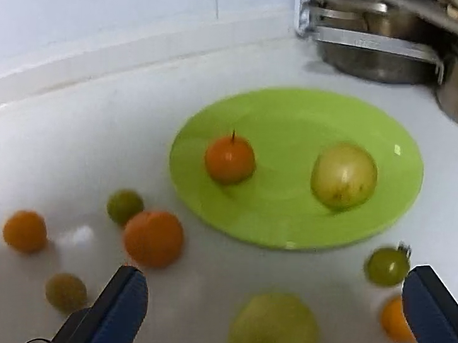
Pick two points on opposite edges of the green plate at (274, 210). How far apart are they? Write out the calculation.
Physical size ≈ 21.2 cm
Edge pixels: (170, 168), (422, 168)
Size in pixels = 422 − 170 = 252 px
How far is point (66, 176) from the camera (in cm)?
32.8
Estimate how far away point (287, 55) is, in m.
0.54
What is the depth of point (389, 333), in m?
0.20
